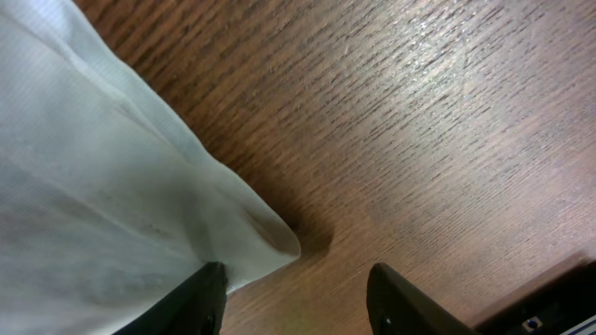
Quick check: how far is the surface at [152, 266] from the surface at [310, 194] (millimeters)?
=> Just about 52 mm.
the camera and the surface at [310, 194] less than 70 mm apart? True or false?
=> false
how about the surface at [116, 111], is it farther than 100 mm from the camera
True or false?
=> false
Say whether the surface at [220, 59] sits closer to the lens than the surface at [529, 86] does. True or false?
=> true
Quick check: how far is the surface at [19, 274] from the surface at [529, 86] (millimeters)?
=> Just about 154 mm.
